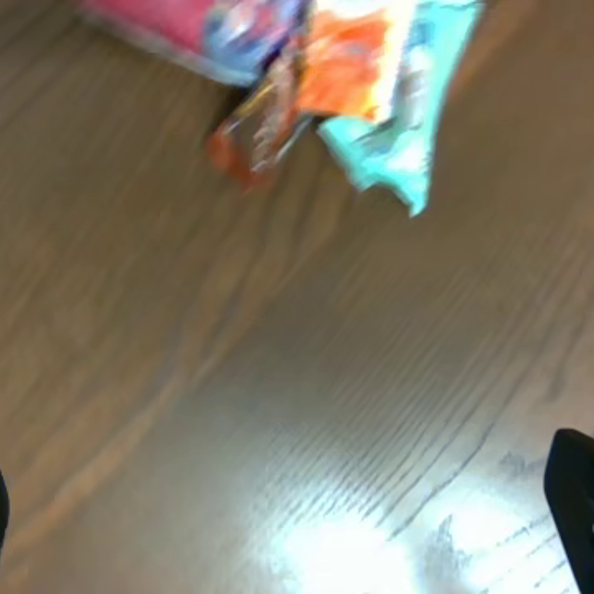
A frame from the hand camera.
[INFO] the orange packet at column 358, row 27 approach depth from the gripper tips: 22.4 cm.
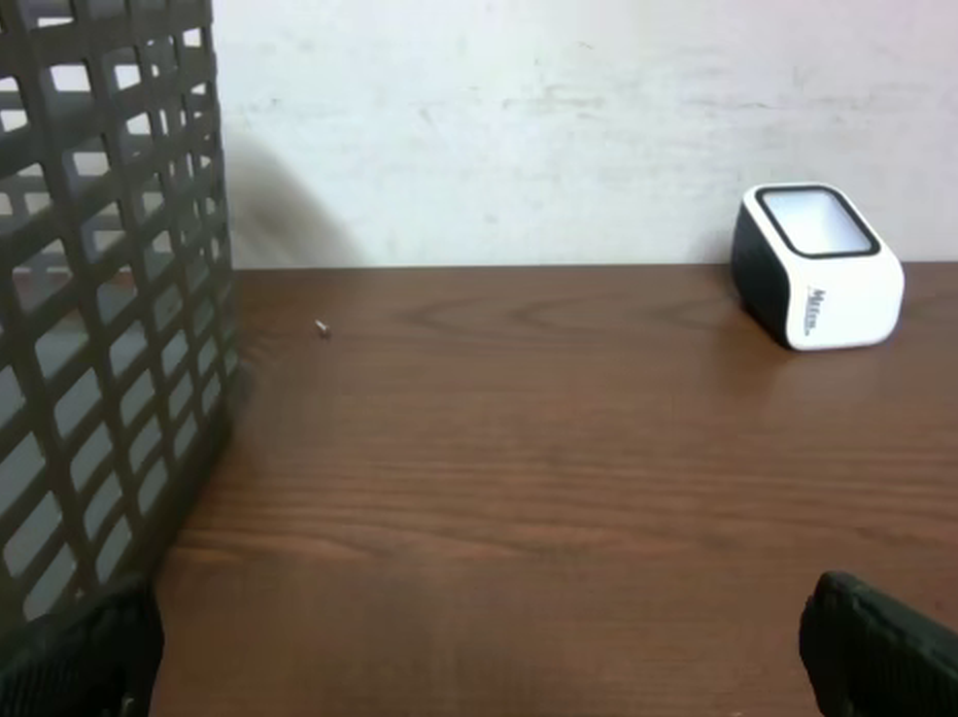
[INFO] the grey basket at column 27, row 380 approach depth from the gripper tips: 9.3 cm.
